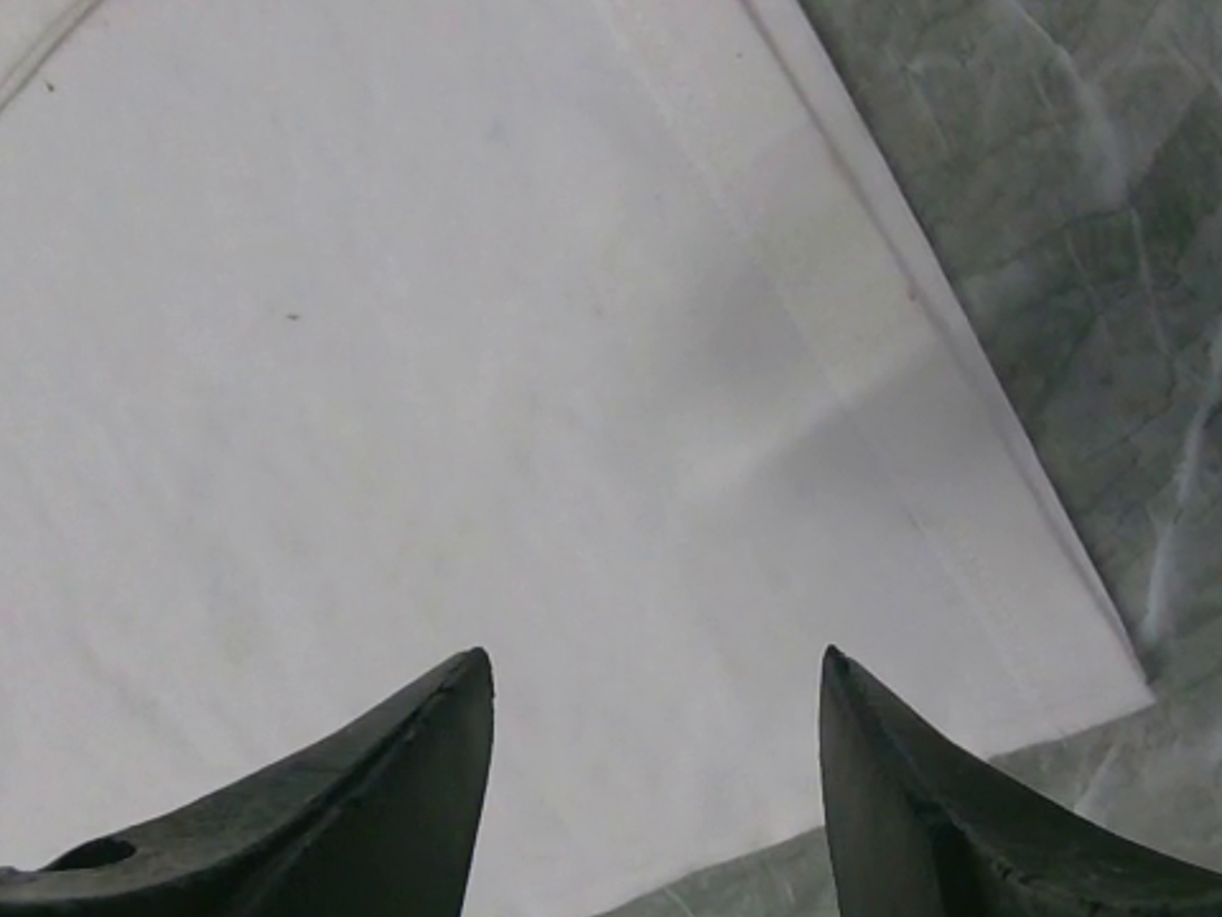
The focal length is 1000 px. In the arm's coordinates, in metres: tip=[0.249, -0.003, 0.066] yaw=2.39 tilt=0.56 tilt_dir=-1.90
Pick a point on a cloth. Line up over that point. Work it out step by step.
Cloth: pixel (398, 312)
Going straight down, the gripper lands at: (737, 544)
Offset right in the picture ≈ -0.070 m
Offset up in the picture ≈ 0.044 m
Picture right, in the arm's axes = (cos(yaw), sin(yaw)) = (cos(2.39), sin(2.39)) = (-0.731, 0.683)
Picture up, in the arm's axes = (-sin(yaw), cos(yaw)) = (-0.683, -0.731)
Move = offset right * picture right + offset up * picture up = -0.070 * (-0.731, 0.683) + 0.044 * (-0.683, -0.731) = (0.021, -0.080) m
Target = tip + move = (0.249, -0.003) + (0.021, -0.080) = (0.270, -0.083) m
Distance to move = sqrt(0.021^2 + (-0.080)^2) = 0.083 m
Already lined up (within 0.02 m)? 0.083 >= 0.02, so no
